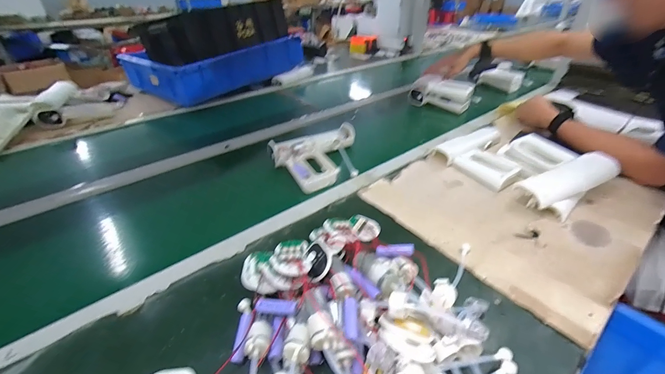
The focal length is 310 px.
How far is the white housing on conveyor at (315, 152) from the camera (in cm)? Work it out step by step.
Edges: (271, 157), (355, 137)
True span ≈ 19.7 cm
Span in the image = √((355 − 271)² + (157 − 137)²) = 86 px
Distance = focal length × true span / span in the image = 310 × 19.7 / 86 = 71.0 cm
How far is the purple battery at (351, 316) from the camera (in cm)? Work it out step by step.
Edges: (350, 297), (350, 339)
True span ≈ 4.6 cm
Span in the image = 339 − 297 = 42 px
Distance = focal length × true span / span in the image = 310 × 4.6 / 42 = 34.0 cm
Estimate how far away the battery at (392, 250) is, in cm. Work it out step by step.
Edges: (375, 251), (414, 250)
True span ≈ 5.4 cm
Span in the image = √((414 − 375)² + (251 − 250)²) = 39 px
Distance = focal length × true span / span in the image = 310 × 5.4 / 39 = 42.9 cm
